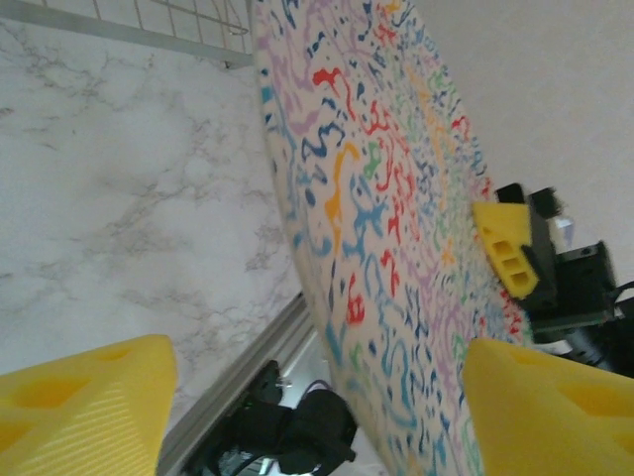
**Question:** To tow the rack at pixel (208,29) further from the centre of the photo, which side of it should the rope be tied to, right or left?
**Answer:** Left.

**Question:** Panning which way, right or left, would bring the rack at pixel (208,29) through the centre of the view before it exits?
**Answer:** Left.

